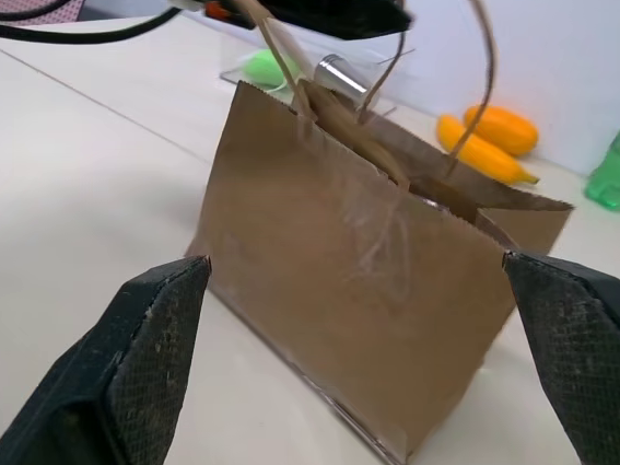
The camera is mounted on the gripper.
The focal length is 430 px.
Question: pixel column 573, row 267 further than 10 cm from cam
Answer: no

Question: How much further from the camera does pixel column 291, row 390 appear to be than pixel column 156, row 337, in cm?
Answer: about 18.2 cm

Question: How much farther into the scene does pixel column 514, row 162 lie than pixel column 550, row 337, in cm?
Answer: about 46.7 cm

Question: depth check: pixel column 4, row 54 beyond pixel column 320, row 157?
Answer: yes

